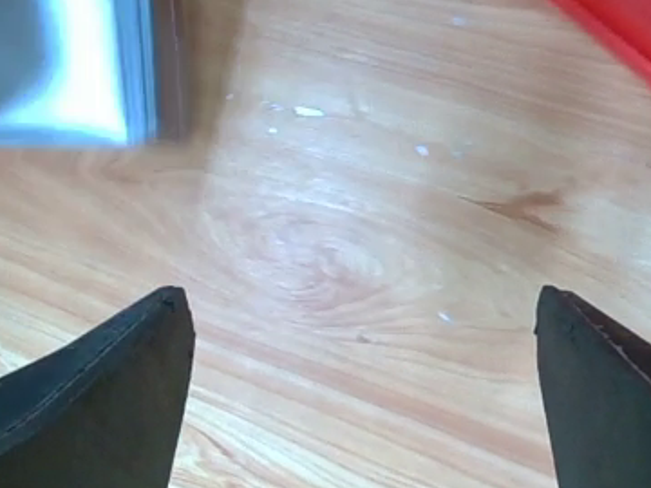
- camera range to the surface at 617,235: 9in.
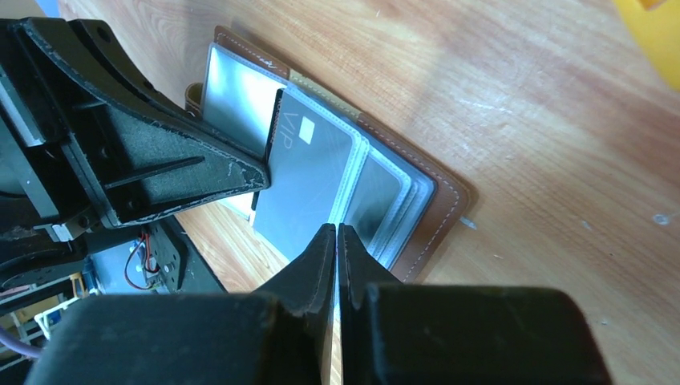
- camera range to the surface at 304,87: 6in.
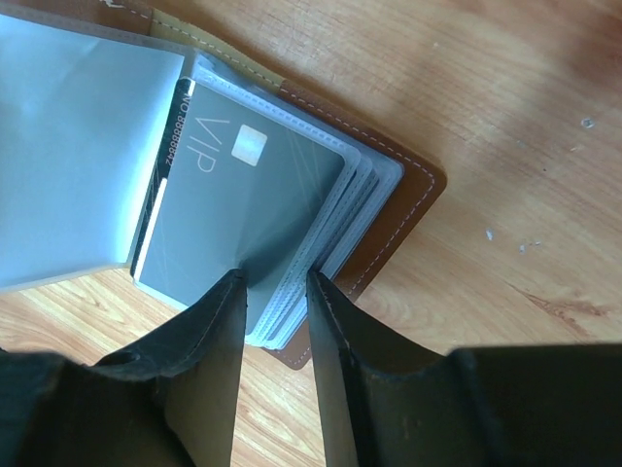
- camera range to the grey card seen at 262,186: 5in.
